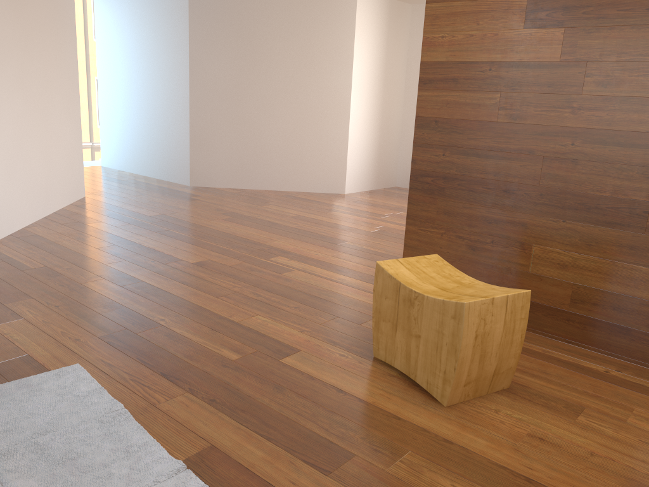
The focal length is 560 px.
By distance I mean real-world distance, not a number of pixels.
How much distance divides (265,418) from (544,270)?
1582mm

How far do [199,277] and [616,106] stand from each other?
2.39 metres

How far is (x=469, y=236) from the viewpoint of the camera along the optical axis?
2992 mm

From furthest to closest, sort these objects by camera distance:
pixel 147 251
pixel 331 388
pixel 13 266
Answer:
1. pixel 147 251
2. pixel 13 266
3. pixel 331 388

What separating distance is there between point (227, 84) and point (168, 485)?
17.9 feet

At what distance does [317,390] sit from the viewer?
7.12ft

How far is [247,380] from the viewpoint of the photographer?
2.22 meters

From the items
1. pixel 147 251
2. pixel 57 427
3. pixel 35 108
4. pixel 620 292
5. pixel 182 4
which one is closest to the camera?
pixel 57 427

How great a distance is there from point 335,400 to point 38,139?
12.2ft

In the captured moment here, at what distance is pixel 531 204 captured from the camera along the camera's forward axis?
2.75 meters

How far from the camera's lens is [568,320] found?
272 centimetres

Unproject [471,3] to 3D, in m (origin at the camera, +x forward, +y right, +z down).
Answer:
(2.79, 0.73, -1.19)

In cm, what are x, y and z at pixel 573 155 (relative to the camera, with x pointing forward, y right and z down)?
(258, 115, -41)

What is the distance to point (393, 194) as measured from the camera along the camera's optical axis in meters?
6.83

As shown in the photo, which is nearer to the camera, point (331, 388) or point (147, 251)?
point (331, 388)

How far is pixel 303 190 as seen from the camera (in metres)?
6.70

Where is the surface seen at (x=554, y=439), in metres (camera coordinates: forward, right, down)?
(1.93, 0.79, 0.67)

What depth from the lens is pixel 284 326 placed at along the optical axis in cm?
276

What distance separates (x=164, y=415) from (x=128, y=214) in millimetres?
3382

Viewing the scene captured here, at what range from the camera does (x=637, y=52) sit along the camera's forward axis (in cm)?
236

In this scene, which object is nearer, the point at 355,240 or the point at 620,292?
the point at 620,292

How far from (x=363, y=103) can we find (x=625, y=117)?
443 cm

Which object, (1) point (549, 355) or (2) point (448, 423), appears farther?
(1) point (549, 355)
